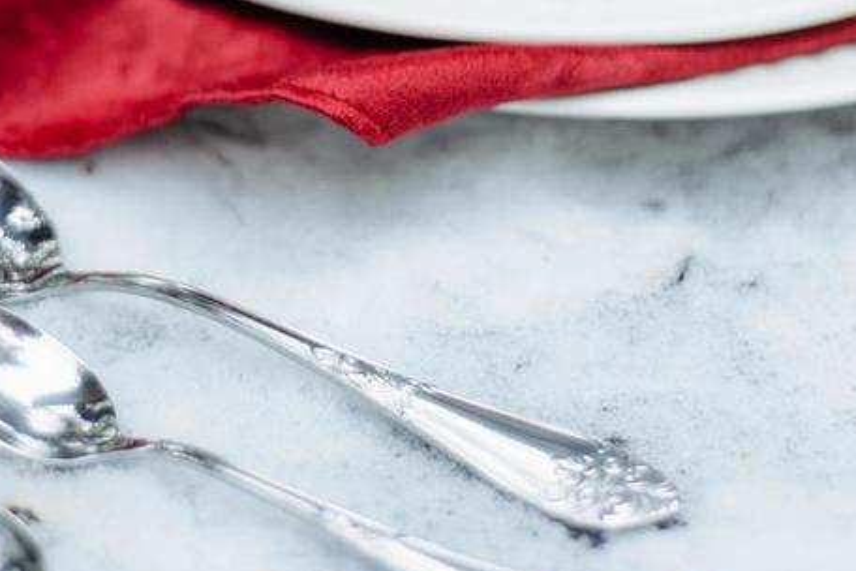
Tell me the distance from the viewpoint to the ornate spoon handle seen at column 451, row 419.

59.3 cm

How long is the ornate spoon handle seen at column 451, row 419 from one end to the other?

12.8 cm

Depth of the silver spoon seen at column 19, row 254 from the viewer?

64.3 cm

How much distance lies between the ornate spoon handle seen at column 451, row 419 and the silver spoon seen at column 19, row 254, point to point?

10.6 cm

